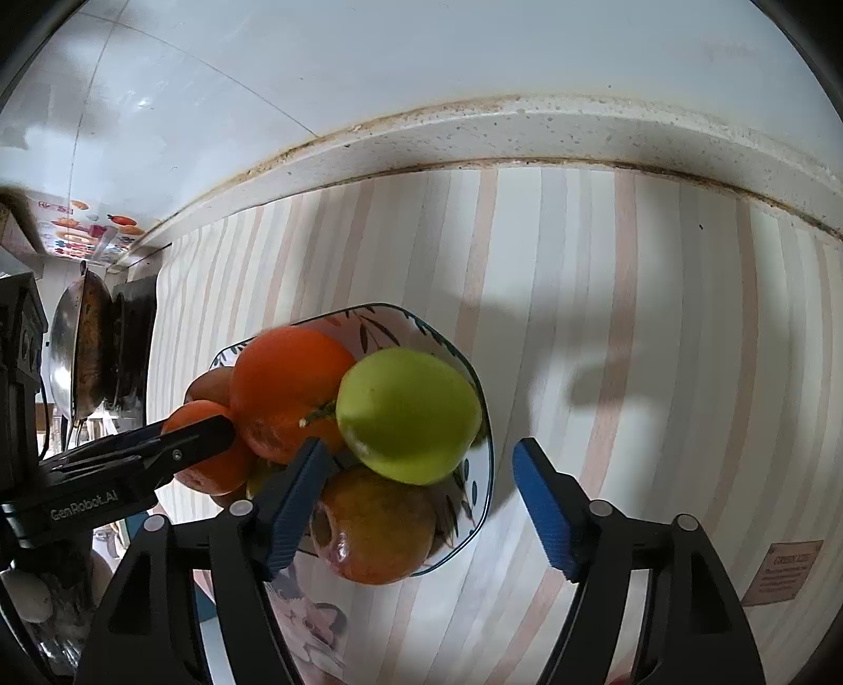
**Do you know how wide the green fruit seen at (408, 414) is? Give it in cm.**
5.7 cm

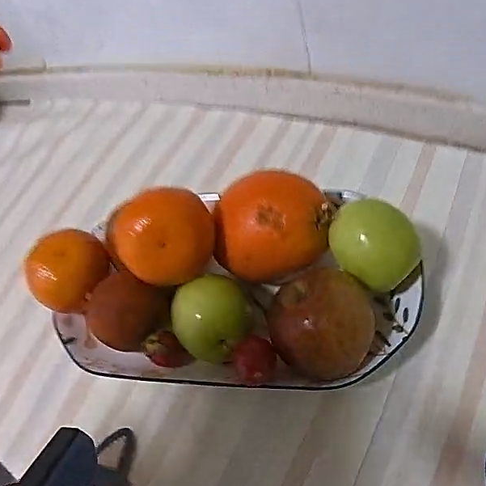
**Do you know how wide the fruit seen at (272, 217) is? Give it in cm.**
7.1 cm

